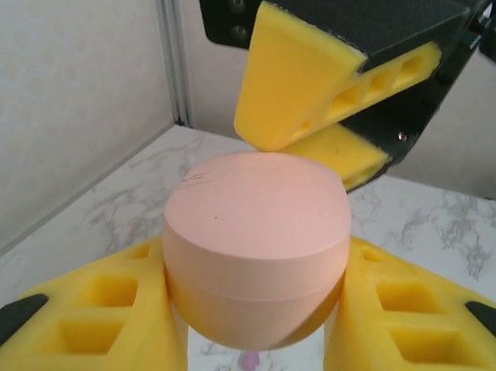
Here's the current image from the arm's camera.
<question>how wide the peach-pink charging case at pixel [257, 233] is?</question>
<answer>36 millimetres</answer>
